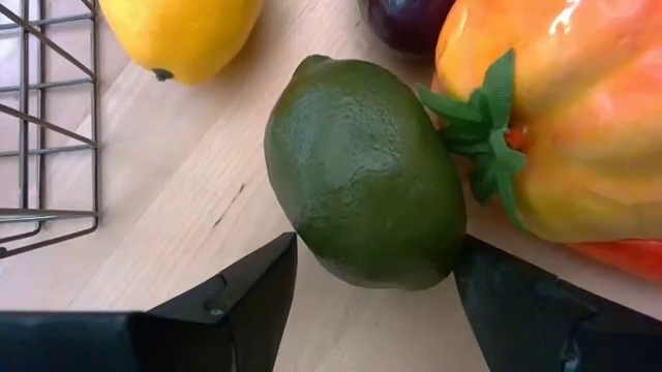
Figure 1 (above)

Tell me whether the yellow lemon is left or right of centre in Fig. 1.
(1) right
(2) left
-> 2
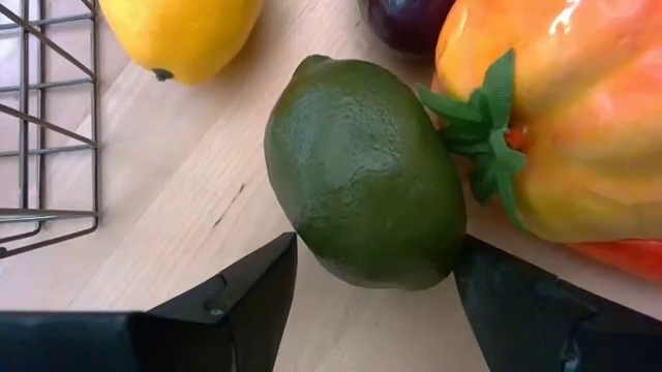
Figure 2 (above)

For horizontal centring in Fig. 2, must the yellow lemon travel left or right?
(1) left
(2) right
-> 2
